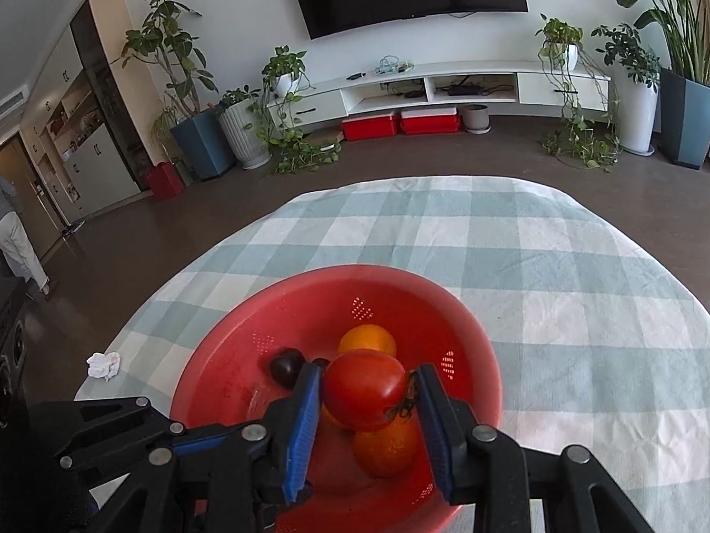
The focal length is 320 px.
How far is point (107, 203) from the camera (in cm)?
294.1
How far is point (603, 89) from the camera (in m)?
1.083
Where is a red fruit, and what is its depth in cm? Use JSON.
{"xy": [364, 385], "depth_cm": 10.9}
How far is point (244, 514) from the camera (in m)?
0.051
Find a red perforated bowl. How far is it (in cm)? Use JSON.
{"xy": [358, 523], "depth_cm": 13.4}
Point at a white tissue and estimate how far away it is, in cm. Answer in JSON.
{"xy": [101, 366], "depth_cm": 27.3}
